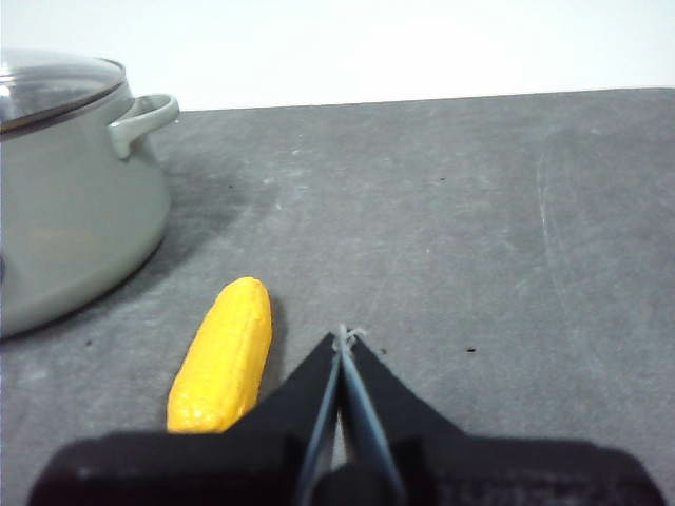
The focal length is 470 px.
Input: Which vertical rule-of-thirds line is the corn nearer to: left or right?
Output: Left.
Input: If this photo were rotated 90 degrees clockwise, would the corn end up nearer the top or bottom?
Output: Top.
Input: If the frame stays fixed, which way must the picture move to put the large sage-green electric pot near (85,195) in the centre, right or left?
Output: Right.
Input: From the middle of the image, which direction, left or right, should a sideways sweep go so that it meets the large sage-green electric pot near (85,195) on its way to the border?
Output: Left.
